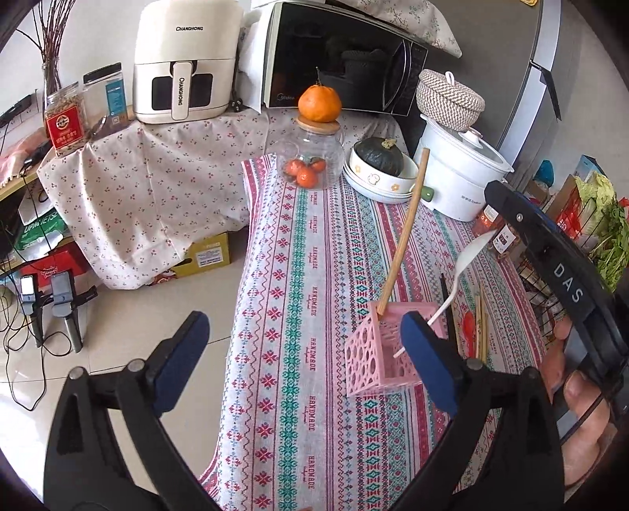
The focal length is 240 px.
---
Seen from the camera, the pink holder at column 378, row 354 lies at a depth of 17.1 cm.
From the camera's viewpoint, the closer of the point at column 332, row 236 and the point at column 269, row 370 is the point at column 269, row 370.
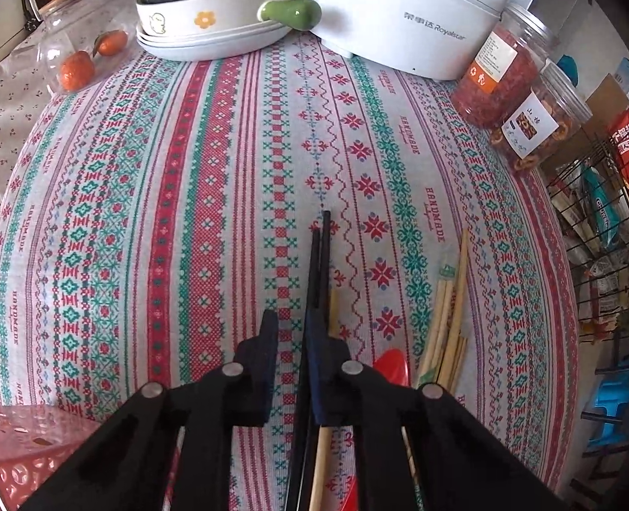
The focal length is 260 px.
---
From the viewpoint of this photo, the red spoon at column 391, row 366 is 11.9 cm away.
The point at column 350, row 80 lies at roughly 19.5 cm from the camera.
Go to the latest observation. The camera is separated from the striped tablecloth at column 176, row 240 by 13.2 cm.
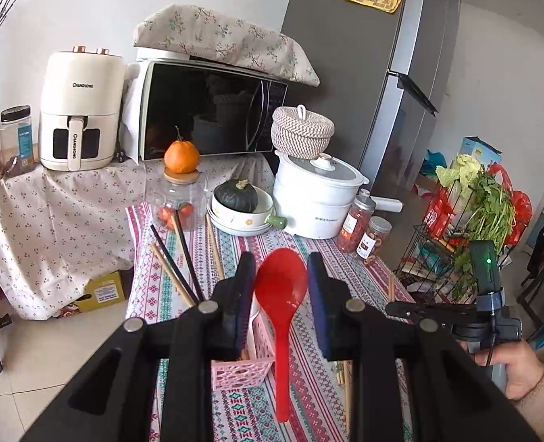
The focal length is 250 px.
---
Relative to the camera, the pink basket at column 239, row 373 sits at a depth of 25.4 cm.
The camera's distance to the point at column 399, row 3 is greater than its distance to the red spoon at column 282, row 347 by 37.5 cm.
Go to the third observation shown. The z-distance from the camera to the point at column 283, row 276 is 12.7 cm.
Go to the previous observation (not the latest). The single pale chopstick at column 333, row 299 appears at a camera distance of 13.7 cm.
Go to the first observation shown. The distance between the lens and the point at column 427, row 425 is 20.3 cm.
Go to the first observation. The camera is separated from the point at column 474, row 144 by 39.7 cm.
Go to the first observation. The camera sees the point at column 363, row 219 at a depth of 42.9 cm.
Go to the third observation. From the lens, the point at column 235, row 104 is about 63.7 cm away.
